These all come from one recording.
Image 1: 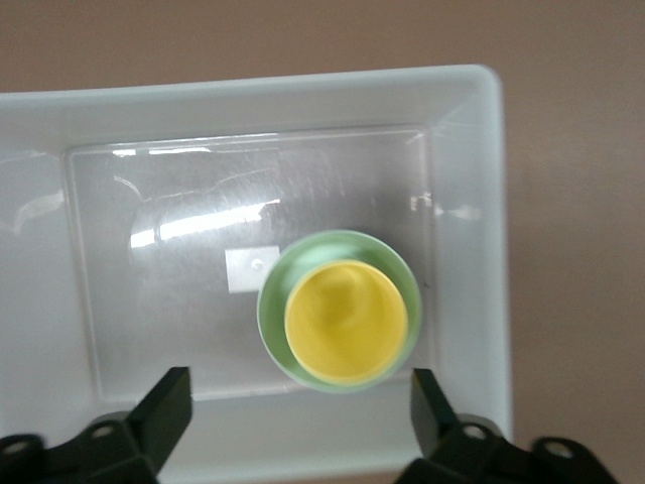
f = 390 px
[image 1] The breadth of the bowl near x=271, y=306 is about 0.11 meters.
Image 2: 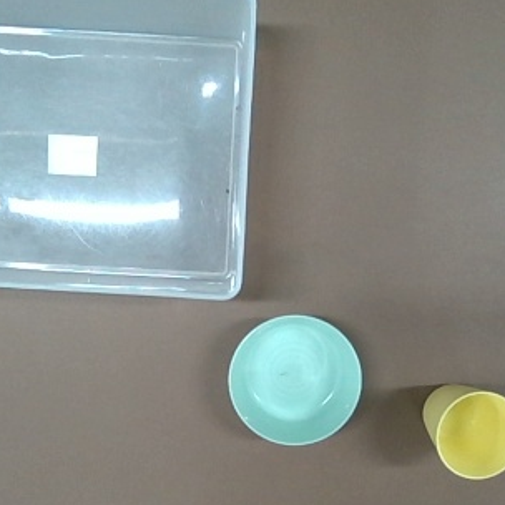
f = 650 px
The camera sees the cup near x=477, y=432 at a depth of 0.60 meters.
